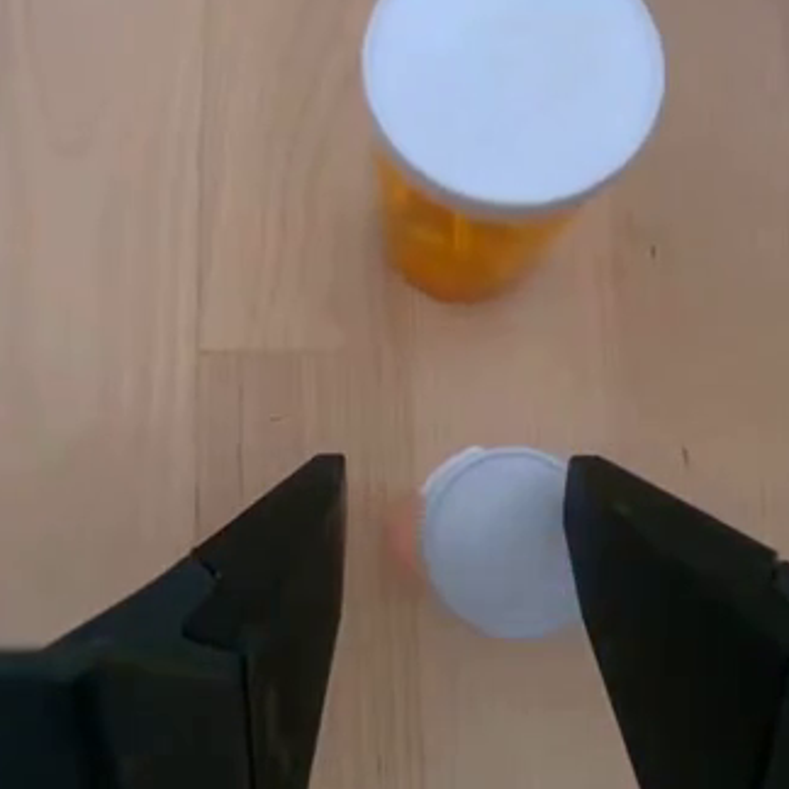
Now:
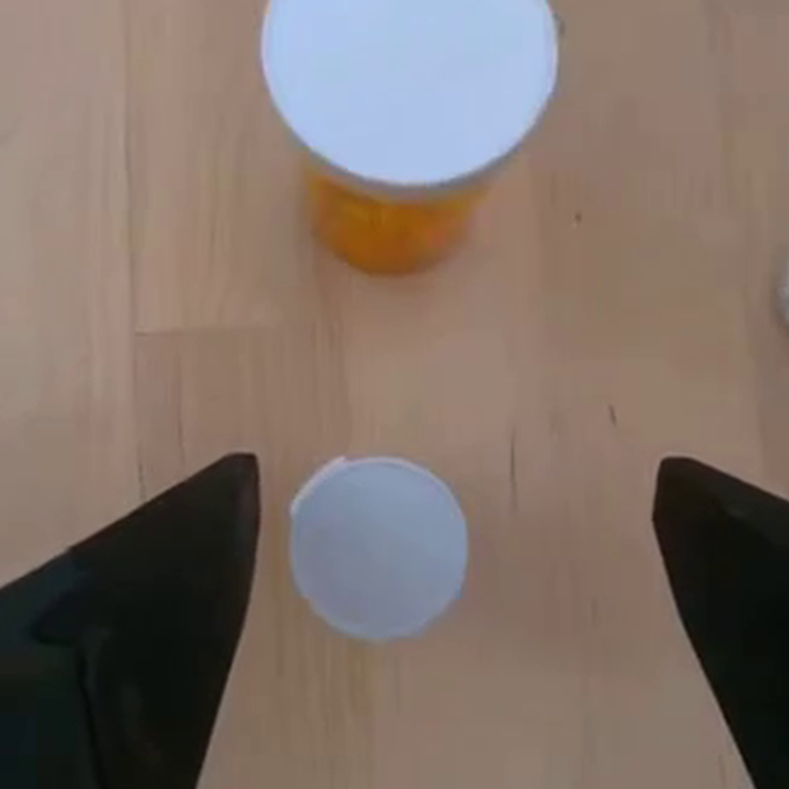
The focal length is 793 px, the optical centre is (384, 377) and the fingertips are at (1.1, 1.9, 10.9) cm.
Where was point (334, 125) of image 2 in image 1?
[436, 142]
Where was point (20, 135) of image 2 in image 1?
[94, 146]
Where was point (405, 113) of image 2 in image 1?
[507, 131]
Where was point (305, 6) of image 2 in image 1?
[409, 21]
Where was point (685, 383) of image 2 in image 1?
[761, 425]
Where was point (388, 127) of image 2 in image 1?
[488, 145]
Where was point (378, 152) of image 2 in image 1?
[480, 168]
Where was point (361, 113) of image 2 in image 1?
[461, 129]
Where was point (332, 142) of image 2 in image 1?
[431, 159]
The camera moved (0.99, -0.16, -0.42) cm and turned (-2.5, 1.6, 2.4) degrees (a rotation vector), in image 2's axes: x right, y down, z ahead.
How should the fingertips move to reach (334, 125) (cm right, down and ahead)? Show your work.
In image 1: (436, 142)
Lens distortion: small
With the camera's turn undone = (436, 142) rotated by (2.5, -1.6, -2.4) degrees = (404, 103)
Disparity in x = 404 − 334 = 70 px
Pixels from centre = 404 − 384 = 20 px
Depth = (focal length × move right − pixels from centre × move ahead) ÷ disparity = (793 × 0.99 − 20 × (-0.42)) ÷ 70 = (785.07 − (-8.4)) ÷ 70 = 793.47 ÷ 70 = 11.3 cm
Right of the camera = (x − centre x) × depth ÷ focal length = (334 − 384) × 11.3 ÷ 793 = -0.7 cm
Down from the camera = (y − centre y) × depth ÷ focal length = (125 − 377) × 11.3 ÷ 793 = -3.6 cm
From the fingertips = (right, down, depth) − fingertips = (-0.7, -3.6, 11.3) − (1.1, 1.9, 10.9) = (-1.8, -5.5, 0.4) cm
If I closed now, would that point be between the fingertips? no
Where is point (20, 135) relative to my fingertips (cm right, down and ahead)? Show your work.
In image 1: (94, 146)
Lens distortion: small
With the camera's turn undone = (94, 146) rotated by (2.5, -1.6, -2.4) degrees = (54, 118)
Disparity in x = 54 − 20 = 34 px
Pixels from centre = 54 − 384 = -330 px
Depth = (focal length × move right − pixels from centre × move ahead) ÷ disparity = (793 × 0.99 − (-330) × (-0.42)) ÷ 34 = (785.07 − 138.6) ÷ 34 = 646.47 ÷ 34 = 19.0 cm
Right of the camera = (x − centre x) × depth ÷ focal length = (20 − 384) × 19.0 ÷ 793 = -8.7 cm
Down from the camera = (y − centre y) × depth ÷ focal length = (135 − 377) × 19.0 ÷ 793 = -5.8 cm
From the fingertips = (right, down, depth) − fingertips = (-8.7, -5.8, 19.0) − (1.1, 1.9, 10.9) = (-9.8, -7.7, 8.1) cm
If I closed now, would that point be between the fingertips? no
